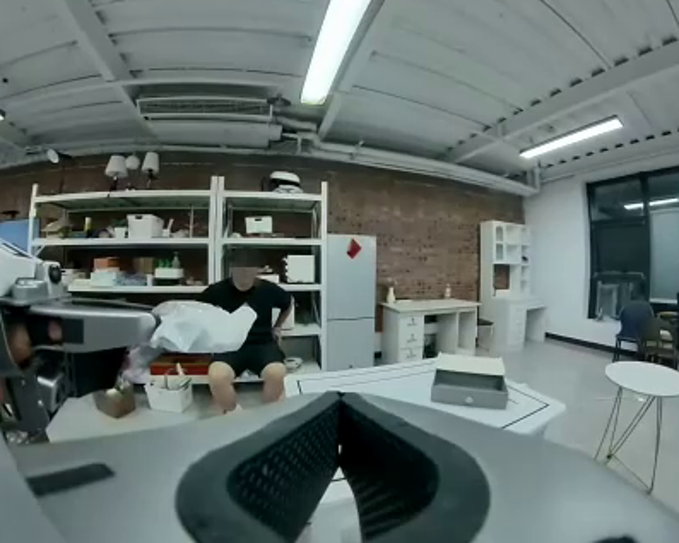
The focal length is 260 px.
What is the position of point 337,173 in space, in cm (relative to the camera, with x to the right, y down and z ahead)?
(-2.4, -122.7, 313.2)

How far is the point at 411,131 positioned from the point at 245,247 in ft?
8.03

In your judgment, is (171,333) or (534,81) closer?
(171,333)

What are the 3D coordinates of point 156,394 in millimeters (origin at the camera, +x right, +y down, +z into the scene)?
(-1537, 1031, 1794)

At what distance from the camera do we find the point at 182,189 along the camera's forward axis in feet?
8.63

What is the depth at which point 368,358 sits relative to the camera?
263.6 centimetres

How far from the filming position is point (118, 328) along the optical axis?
0.523ft

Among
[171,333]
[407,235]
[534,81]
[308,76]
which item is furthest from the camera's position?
[407,235]

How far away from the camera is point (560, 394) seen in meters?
1.94

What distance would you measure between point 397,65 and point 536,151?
71.91 inches

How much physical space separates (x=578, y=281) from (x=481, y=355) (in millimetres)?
2009

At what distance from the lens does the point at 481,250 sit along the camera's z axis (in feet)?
12.15

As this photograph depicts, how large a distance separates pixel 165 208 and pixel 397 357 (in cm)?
310.1

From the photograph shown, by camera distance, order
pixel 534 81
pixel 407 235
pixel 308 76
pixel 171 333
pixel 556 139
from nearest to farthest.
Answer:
pixel 171 333, pixel 308 76, pixel 534 81, pixel 556 139, pixel 407 235

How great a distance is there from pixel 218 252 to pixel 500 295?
13.151 ft

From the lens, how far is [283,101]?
1.83 metres

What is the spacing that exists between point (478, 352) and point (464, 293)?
89.7 cm

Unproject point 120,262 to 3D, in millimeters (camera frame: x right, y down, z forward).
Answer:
(-2325, -90, 2281)

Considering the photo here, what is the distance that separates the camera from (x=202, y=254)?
268.9 cm

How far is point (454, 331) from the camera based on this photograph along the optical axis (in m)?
3.08

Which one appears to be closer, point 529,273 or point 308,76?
point 308,76

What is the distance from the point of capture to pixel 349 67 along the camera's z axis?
63.98 inches

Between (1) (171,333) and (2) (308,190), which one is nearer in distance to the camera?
(1) (171,333)
